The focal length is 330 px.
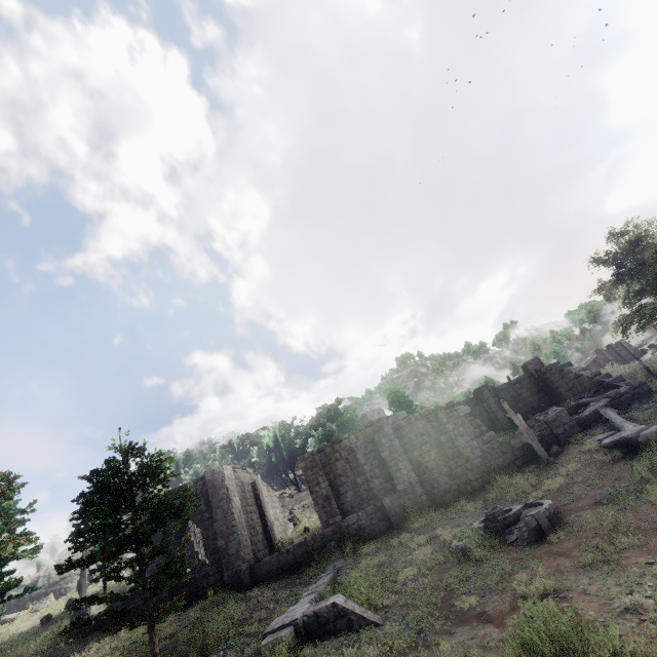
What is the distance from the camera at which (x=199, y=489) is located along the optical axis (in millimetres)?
21391

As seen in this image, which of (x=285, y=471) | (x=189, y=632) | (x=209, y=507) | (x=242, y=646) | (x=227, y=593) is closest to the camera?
(x=242, y=646)

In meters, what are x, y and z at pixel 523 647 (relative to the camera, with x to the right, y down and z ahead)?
(3.68, 6.04, 6.22)

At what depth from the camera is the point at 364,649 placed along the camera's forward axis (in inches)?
318

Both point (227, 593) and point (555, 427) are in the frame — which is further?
point (555, 427)

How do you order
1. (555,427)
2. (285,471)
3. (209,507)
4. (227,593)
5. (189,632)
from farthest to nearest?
1. (285,471)
2. (209,507)
3. (555,427)
4. (227,593)
5. (189,632)

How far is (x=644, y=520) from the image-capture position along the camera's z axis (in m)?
9.20

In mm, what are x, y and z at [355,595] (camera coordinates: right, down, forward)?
(965, 9489, 11656)

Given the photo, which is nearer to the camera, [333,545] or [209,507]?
[333,545]

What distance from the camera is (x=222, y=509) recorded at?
66.7 feet

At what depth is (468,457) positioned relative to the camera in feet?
63.4

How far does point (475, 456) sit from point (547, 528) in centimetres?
864

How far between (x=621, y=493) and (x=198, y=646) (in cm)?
1531

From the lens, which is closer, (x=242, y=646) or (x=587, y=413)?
(x=242, y=646)

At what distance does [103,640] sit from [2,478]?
30.4ft

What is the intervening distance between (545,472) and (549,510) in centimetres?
503

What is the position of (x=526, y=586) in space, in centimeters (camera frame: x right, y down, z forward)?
(490, 640, 814)

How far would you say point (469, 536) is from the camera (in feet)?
39.3

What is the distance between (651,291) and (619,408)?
290 inches

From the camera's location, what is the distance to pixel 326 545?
18688mm

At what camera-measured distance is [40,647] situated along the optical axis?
60.3ft

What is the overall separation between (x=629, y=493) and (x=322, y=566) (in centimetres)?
1378

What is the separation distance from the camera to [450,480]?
1908 centimetres
